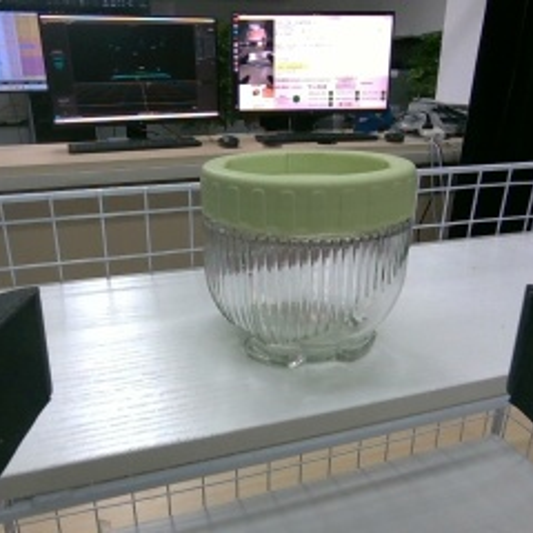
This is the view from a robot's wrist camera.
1. For my depth test, please say which of the jar and the white raised shelf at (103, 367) is the farther object. Tell me briefly.
Looks like the white raised shelf.
2. What gripper opening do I need for the jar? Tell me briefly.
Something like 7.2 centimeters.
3. I'm wondering how far the jar at (307, 260) is from the white raised shelf. Tell me briefly.
Estimated: 9.0 centimeters.
